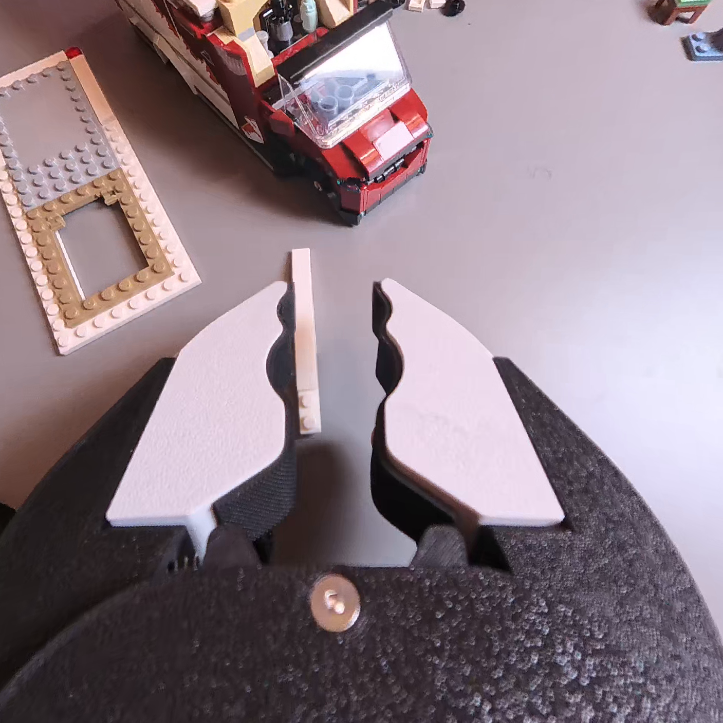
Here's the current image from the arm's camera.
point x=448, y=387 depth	89 mm
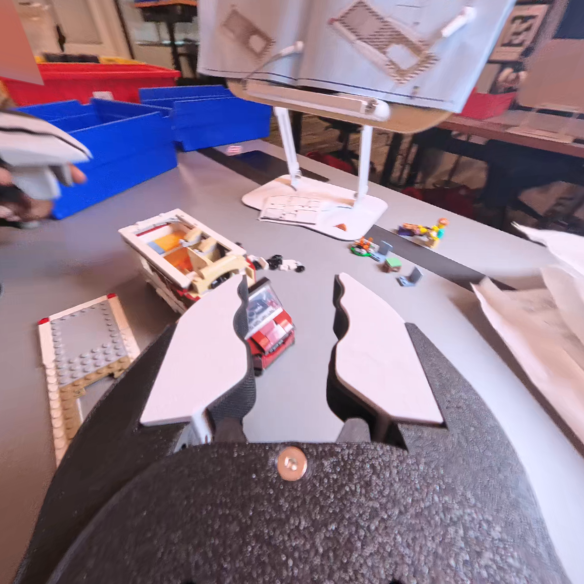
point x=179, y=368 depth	74 mm
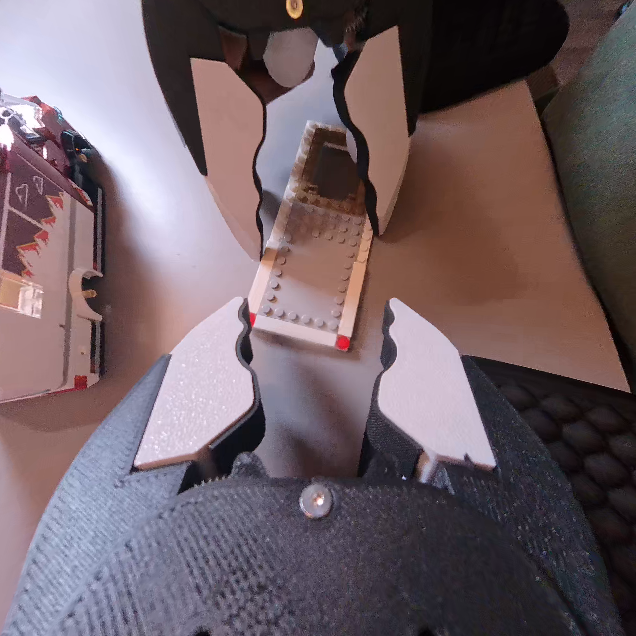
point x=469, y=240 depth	179 mm
